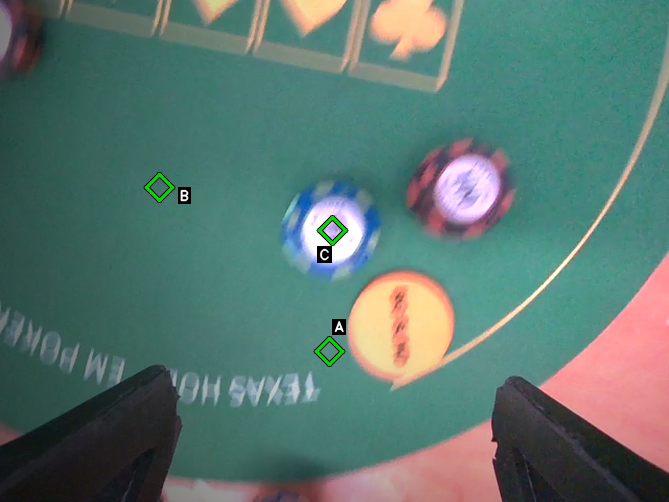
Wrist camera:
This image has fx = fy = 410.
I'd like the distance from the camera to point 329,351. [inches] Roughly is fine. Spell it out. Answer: eight inches
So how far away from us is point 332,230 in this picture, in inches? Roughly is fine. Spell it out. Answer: seven inches
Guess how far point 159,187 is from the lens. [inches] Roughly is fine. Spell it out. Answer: eight inches
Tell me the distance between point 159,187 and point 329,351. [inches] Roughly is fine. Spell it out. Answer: four inches
